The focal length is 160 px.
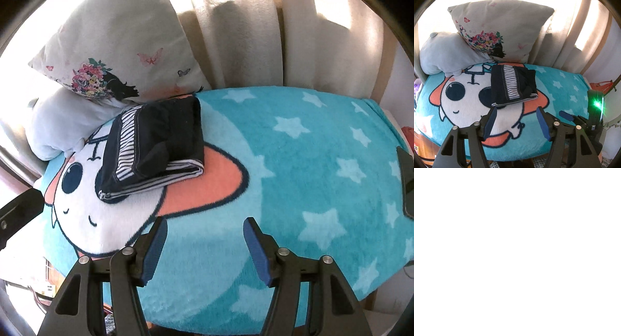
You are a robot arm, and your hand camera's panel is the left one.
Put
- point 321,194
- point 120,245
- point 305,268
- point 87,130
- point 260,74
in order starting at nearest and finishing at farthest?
point 305,268
point 321,194
point 120,245
point 260,74
point 87,130

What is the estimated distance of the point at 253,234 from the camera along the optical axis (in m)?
0.095

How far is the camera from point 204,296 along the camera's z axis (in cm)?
13.8

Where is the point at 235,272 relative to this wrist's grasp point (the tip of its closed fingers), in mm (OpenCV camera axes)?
(31, 64, 16)

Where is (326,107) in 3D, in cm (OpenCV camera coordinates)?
(24.1, -14.0, 22.5)

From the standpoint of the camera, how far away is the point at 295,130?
0.700 ft

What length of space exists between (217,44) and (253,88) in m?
0.118

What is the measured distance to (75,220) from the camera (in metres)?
0.224

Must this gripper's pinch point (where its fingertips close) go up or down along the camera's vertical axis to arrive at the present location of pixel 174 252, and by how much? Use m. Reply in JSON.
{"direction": "down", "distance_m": 0.050}

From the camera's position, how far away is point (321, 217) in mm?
146

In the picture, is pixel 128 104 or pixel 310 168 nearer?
pixel 310 168

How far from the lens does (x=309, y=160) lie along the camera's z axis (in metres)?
0.185

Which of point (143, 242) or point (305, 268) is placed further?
point (143, 242)

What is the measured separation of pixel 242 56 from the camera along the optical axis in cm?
25.0

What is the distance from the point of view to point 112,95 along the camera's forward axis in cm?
26.8

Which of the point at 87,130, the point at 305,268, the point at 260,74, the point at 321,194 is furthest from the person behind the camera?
the point at 87,130

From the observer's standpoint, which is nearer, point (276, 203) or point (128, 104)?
point (276, 203)

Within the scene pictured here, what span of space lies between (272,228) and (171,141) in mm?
159

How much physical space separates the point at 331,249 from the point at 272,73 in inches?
13.43

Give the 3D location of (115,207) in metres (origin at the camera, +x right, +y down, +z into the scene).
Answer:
(-0.138, 0.047, 0.217)

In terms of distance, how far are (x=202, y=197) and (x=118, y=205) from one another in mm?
133

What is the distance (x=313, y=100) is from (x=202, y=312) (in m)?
0.392

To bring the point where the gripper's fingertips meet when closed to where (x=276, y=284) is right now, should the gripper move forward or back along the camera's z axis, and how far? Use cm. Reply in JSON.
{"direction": "back", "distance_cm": 7.0}

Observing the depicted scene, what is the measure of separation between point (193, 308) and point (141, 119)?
0.250 meters

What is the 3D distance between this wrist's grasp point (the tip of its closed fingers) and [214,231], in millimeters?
51

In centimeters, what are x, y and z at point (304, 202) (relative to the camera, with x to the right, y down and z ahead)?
(11.9, 2.9, 16.2)

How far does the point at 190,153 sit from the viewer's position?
20.2cm
